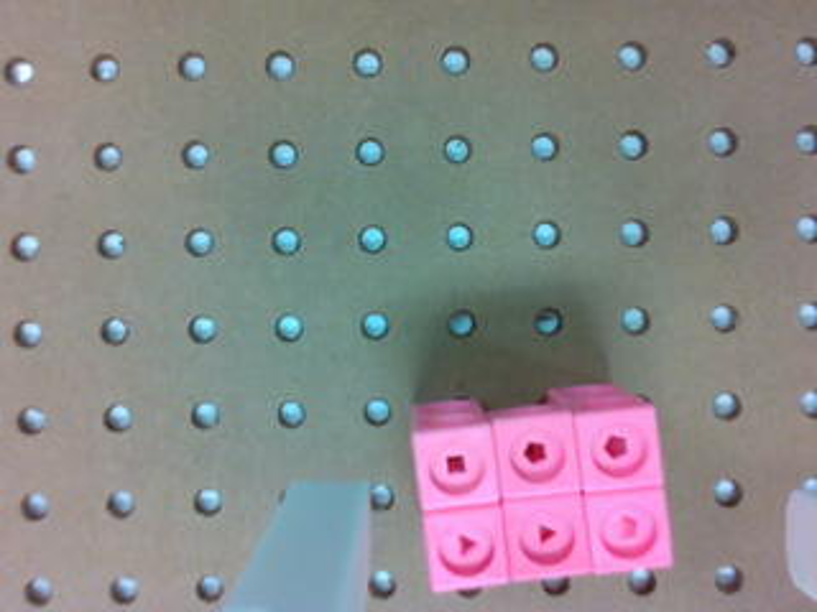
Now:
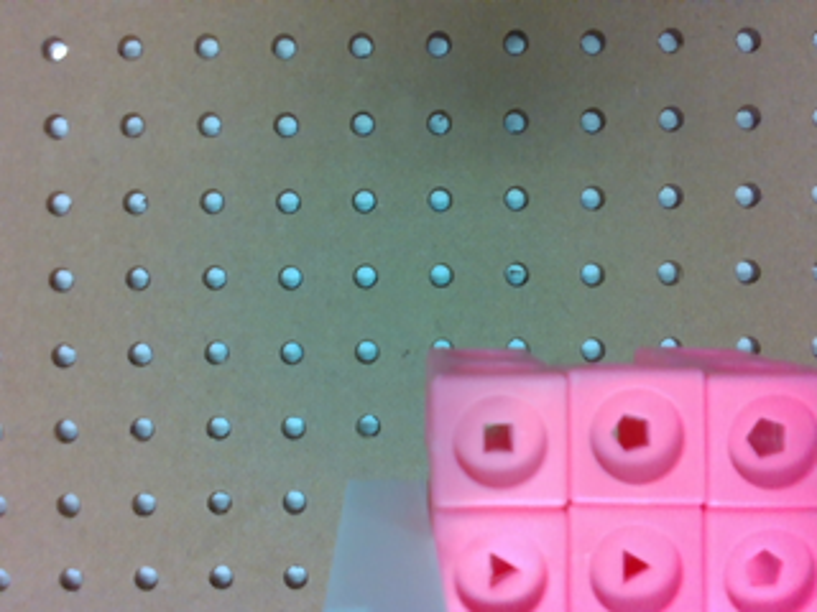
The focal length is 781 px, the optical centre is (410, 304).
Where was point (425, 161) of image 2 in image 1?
[441, 194]
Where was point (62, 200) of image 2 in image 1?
[28, 243]
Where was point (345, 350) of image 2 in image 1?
[353, 411]
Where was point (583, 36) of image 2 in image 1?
[621, 49]
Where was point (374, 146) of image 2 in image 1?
[383, 177]
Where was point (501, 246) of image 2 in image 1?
[530, 289]
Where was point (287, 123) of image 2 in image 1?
[283, 152]
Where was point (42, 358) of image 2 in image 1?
[6, 423]
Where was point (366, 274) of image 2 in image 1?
[375, 323]
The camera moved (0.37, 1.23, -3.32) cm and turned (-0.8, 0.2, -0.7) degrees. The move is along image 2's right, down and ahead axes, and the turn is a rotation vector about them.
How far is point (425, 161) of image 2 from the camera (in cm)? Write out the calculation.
Same point in image 1: (441, 194)
Lens distortion: small
Without the rotation = (441, 194) rotated by (0.8, -0.2, 0.7) degrees = (440, 183)
Parallax in y = 183 - 161 = 22 px
Pixels from centre = 183 - 304 = -121 px
Depth = (focal length * move down - pixels from centre * move ahead) / parallax = (781 * 1.23 - (-121) * (-3.32)) / 22 = (960.63 - 401.72) / 22 = 558.91 / 22 = 25.4 cm
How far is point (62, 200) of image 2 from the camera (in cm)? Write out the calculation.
Same point in image 1: (28, 243)
Lens distortion: small
Without the rotation = (28, 243) rotated by (0.8, -0.2, 0.7) degrees = (25, 227)
Parallax in x = 25 - 62 = -37 px
Pixels from centre = 25 - 410 = -385 px
Depth = (focal length * move right - pixels from centre * move ahead) / parallax = (781 * 0.37 - (-385) * (-3.32)) / (-37) = (288.97 - 1278.2) / (-37) = -989.23 / (-37) = 26.7 cm
